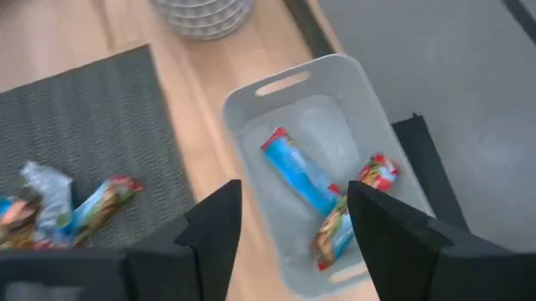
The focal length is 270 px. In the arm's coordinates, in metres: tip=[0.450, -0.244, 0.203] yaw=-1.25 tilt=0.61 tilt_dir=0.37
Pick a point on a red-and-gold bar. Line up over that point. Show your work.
Red-and-gold bar: pixel (352, 218)
Where the gripper would land: (281, 210)
Offset right in the picture ~ 0.022 m
Offset up in the picture ~ -0.009 m
Picture right, in the arm's axes = (cos(yaw), sin(yaw)) = (cos(-1.25), sin(-1.25)) = (0.315, -0.949)
Picture up, in the arm's axes = (-sin(yaw), cos(yaw)) = (0.949, 0.315)
Move = offset right * picture right + offset up * picture up = 0.022 * (0.315, -0.949) + (-0.009) * (0.949, 0.315) = (-0.002, -0.024) m
New position = tip + move = (0.450, -0.244) + (-0.002, -0.024) = (0.448, -0.268) m
Distance to move = sqrt((-0.002)**2 + (-0.024)**2) = 0.024 m
Already lined up (within 0.02 m)? 0.024 >= 0.02, so no
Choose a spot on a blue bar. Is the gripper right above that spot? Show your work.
Blue bar: pixel (299, 174)
Where the gripper would land: (281, 210)
Offset right in the picture ~ 0.019 m
Offset up in the picture ~ 0.037 m
Picture right, in the arm's axes = (cos(yaw), sin(yaw)) = (cos(-1.25), sin(-1.25)) = (0.315, -0.949)
Picture up, in the arm's axes = (-sin(yaw), cos(yaw)) = (0.949, 0.315)
Move = offset right * picture right + offset up * picture up = 0.019 * (0.315, -0.949) + 0.037 * (0.949, 0.315) = (0.041, -0.006) m
New position = tip + move = (0.450, -0.244) + (0.041, -0.006) = (0.491, -0.250) m
Distance to move = sqrt(0.041**2 + (-0.006)**2) = 0.041 m
Lined up (within 0.02 m)? 0.041 >= 0.02, so no
